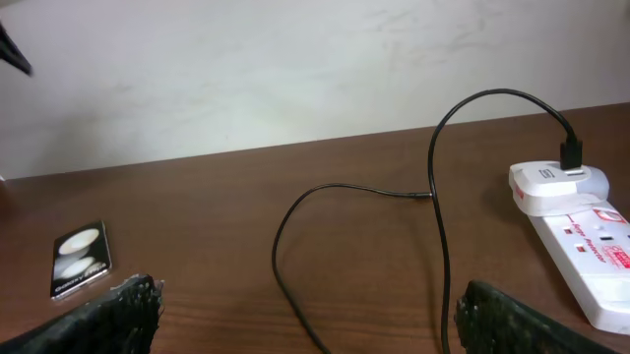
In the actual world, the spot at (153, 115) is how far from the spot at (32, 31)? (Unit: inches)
About 10.7in, straight-line.
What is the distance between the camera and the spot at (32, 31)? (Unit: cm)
63.4cm, roughly.
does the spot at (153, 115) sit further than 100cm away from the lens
no
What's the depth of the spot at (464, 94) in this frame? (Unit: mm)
It's 554mm away.
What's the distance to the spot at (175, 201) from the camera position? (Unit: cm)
That's 55.2cm.
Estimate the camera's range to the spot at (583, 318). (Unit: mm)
I'd estimate 239mm.
